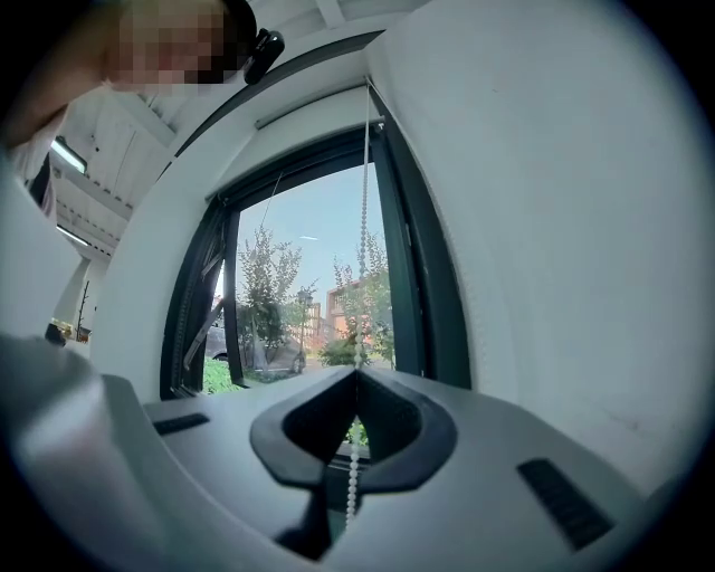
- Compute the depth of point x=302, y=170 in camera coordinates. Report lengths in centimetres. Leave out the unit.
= 49
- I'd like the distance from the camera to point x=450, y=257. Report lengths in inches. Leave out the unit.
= 7
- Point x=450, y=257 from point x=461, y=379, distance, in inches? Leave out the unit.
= 5
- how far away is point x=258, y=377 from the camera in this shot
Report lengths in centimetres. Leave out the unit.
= 52
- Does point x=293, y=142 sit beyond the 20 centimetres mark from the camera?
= Yes.
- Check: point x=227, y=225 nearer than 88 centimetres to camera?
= Yes.
